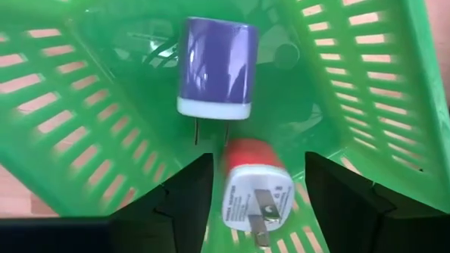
Locate the red plug with one point.
<254, 190>

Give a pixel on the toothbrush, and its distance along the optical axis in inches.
I can't find the toothbrush in this picture.

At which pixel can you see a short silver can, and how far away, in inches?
I don't see any short silver can in this image.

